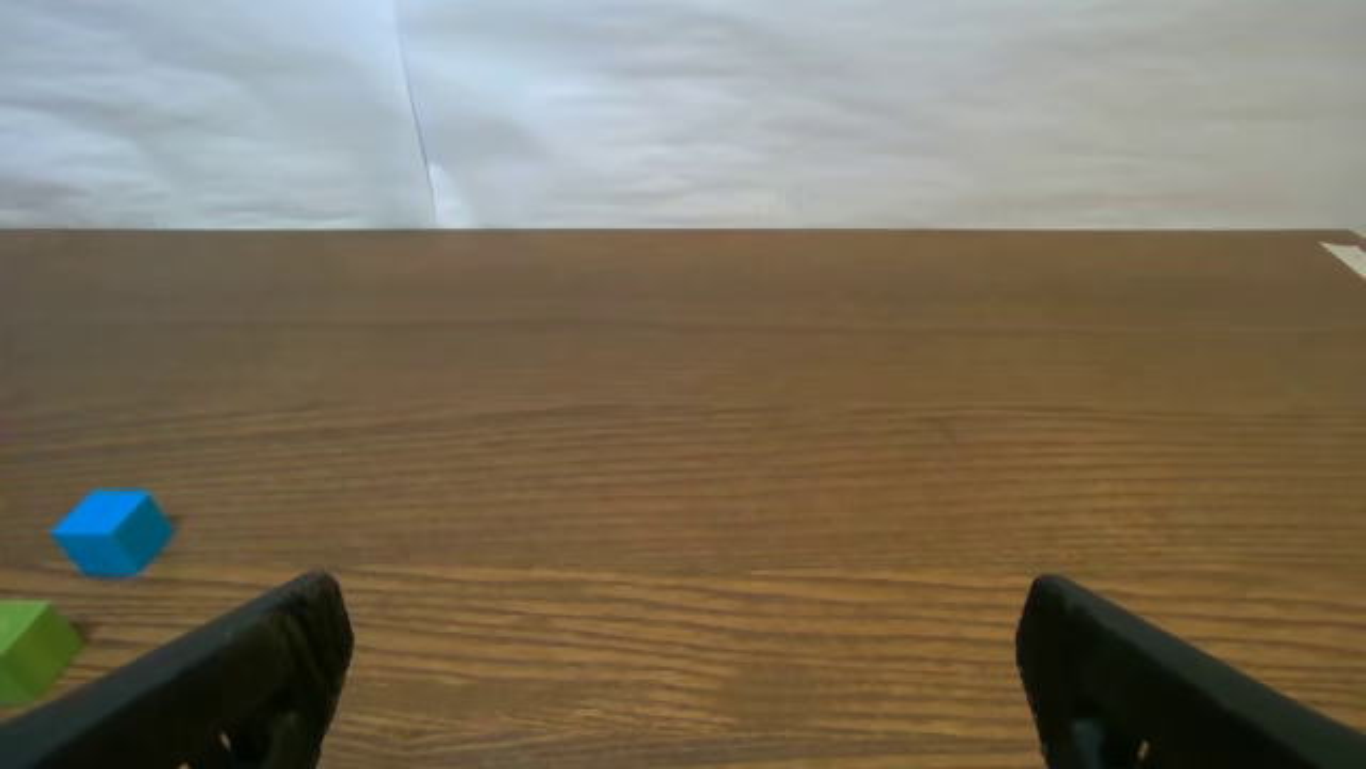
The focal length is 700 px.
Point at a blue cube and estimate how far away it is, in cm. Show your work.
Pixel: (112, 532)
Edges: (81, 499), (148, 565)
Apparent size = √((148 - 81)² + (565 - 499)²) = 94 px
Real size ≈ 4.1 cm
Depth = focal length · real size / apparent size = 700 · 4.1 / 94 = 30.5 cm
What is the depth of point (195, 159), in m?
0.594
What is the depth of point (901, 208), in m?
0.593
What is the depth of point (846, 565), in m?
0.308
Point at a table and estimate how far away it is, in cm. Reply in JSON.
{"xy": [745, 366], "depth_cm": 43.6}
